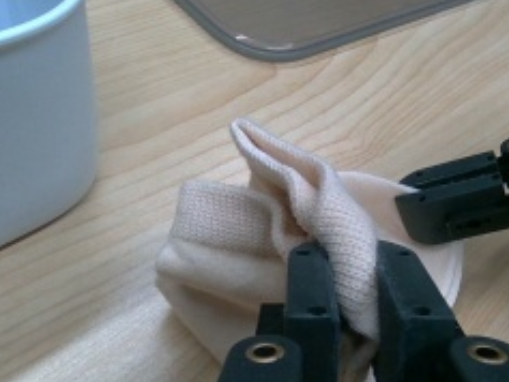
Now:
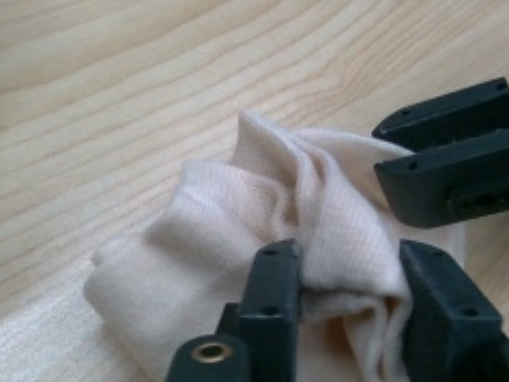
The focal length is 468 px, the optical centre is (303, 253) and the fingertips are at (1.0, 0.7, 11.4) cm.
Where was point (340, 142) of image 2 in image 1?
[362, 181]
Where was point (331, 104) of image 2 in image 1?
[355, 161]
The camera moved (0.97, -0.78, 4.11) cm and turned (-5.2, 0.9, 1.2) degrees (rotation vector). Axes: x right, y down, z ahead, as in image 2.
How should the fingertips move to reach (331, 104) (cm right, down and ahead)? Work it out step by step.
In image 1: (355, 161)
Lens distortion: small
With the camera's turn undone = (355, 161) rotated by (5.2, -0.9, -1.2) degrees = (346, 115)
Disparity in x = 346 - 331 = 15 px
Pixels from centre = 346 - 303 = 43 px
Depth = (focal length * move right - pixels from centre * move ahead) / disparity = (468 * 0.97 - 43 * 4.11) / 15 = (453.96 - 176.73) / 15 = 277.23 / 15 = 18.5 cm
Right of the camera = (x - centre x) * depth / focal length = (331 - 303) * 18.5 / 468 = 1.1 cm
Down from the camera = (y - centre y) * depth / focal length = (104 - 253) * 18.5 / 468 = -5.9 cm
From the fingertips = (right, down, depth) - fingertips = (1.1, -5.9, 18.5) - (1.0, 0.7, 11.4) = (0.1, -6.6, 7.1) cm
Would closing now pinch that exact spot? no
